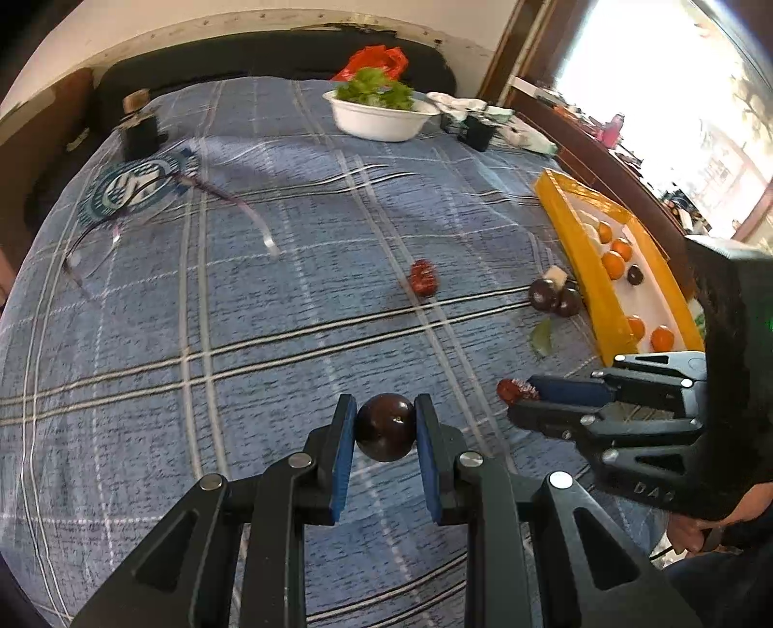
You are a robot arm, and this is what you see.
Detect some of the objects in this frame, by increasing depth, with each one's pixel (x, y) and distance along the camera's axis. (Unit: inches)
green leaf: [540, 338], 8.6 in
orange fruit: [637, 327], 8.7 in
dark brown chestnut: [543, 293], 8.9 in
dark brown chestnut: [569, 304], 9.1 in
orange fruit: [614, 264], 11.0 in
green leaf: [371, 79], 11.3 in
green leafy vegetable: [370, 86], 11.4 in
white bowl: [368, 122], 11.7 in
dark brown chestnut: [635, 276], 11.8 in
orange fruit: [622, 246], 12.4 in
green leaf: [398, 95], 12.5 in
orange fruit: [604, 230], 12.6 in

